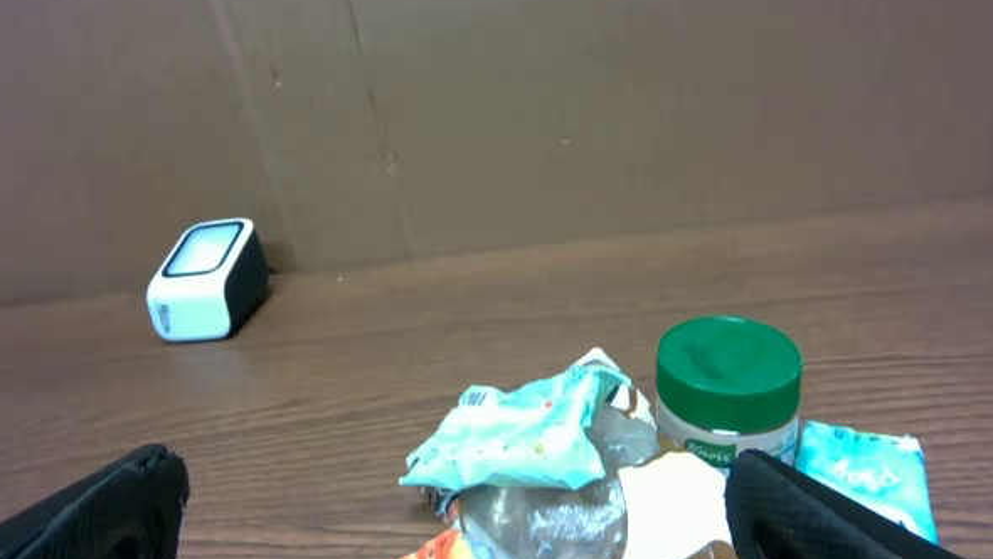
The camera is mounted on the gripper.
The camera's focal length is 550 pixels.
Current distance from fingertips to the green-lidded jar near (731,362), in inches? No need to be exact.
8 in
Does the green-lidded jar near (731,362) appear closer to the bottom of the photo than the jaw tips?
nope
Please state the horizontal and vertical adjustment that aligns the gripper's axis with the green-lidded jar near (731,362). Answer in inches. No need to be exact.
5 in to the right; 3 in down
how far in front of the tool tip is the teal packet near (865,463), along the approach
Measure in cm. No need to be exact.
13 cm
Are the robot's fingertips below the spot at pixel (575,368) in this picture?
yep
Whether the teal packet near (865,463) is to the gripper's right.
yep
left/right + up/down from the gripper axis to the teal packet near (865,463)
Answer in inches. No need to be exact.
7 in to the right; 5 in down
